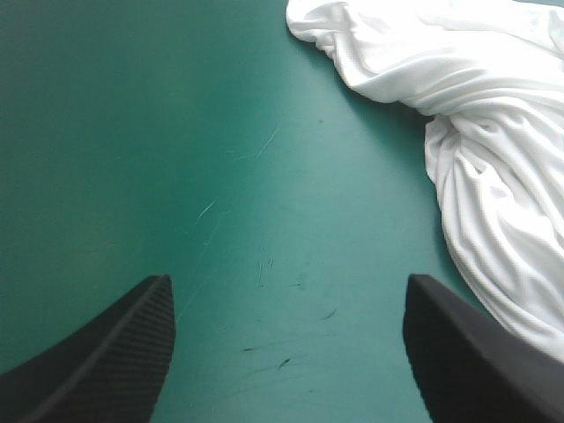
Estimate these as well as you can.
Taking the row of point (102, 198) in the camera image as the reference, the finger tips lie below it.
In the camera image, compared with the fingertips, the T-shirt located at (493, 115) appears higher.
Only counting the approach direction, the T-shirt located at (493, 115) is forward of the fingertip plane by 6.4 in.
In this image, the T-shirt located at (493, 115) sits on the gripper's right.
